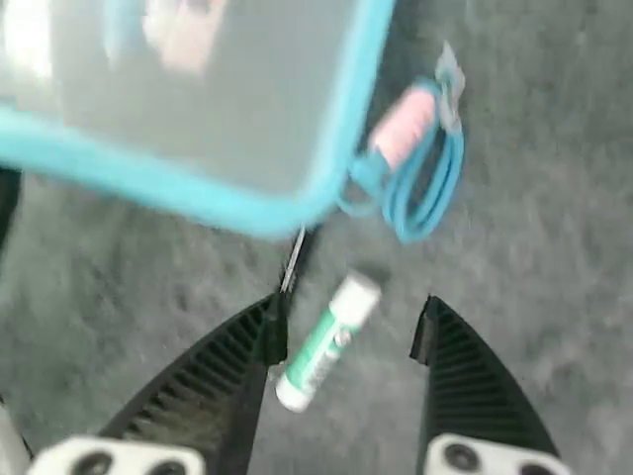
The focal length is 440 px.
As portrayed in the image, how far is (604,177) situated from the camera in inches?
8.74

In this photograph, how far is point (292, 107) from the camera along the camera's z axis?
8.28 inches

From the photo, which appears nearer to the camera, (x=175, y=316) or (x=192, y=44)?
(x=192, y=44)

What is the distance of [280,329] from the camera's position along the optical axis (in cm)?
12.2

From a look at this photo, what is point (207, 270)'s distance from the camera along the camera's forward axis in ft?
0.787

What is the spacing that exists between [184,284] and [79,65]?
117 mm

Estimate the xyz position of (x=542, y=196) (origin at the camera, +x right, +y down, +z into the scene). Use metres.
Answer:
(0.109, -0.021, 0.225)

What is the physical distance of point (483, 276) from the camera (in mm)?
237

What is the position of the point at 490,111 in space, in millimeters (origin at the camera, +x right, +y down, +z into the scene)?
(79, -61, 215)

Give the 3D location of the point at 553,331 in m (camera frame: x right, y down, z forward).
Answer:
(0.124, 0.051, 0.244)

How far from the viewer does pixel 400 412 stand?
0.261m

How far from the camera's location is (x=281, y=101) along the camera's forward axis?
0.210 meters

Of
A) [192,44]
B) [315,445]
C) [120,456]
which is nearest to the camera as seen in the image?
[120,456]

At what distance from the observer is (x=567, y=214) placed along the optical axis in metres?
0.227

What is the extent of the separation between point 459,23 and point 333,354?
0.568 ft

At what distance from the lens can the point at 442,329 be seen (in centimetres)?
11.4

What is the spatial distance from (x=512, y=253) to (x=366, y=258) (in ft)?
0.250

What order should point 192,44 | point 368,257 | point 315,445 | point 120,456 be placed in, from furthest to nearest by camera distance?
point 315,445 > point 368,257 > point 192,44 > point 120,456

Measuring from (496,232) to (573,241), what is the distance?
0.131ft

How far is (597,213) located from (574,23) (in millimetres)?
92

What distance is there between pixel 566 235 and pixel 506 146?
0.056m

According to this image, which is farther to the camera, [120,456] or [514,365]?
[514,365]

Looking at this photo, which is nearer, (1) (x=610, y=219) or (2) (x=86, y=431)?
(1) (x=610, y=219)
